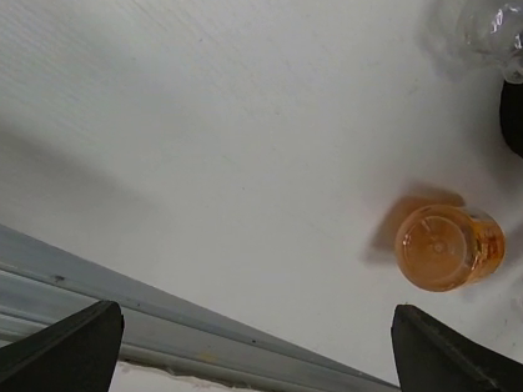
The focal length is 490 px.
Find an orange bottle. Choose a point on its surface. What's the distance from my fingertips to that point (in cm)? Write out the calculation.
Where the fingertips would meet: pixel (253, 313), depth ≈ 14.9 cm
Orange bottle: pixel (448, 246), depth ≈ 34.7 cm
Ahead = object depth - fingertip depth = 34.7 - 14.9 = 19.8 cm
Right of the fingertips ≈ 13.1 cm
Down from the fingertips ≈ -2.5 cm
Total distance = √(ahead² + right² + down²) = √(19.8² + 13.1² + (-2.5)²) = 23.9 cm
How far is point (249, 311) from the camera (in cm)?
37.0
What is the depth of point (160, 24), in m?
0.219
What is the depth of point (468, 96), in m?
0.341
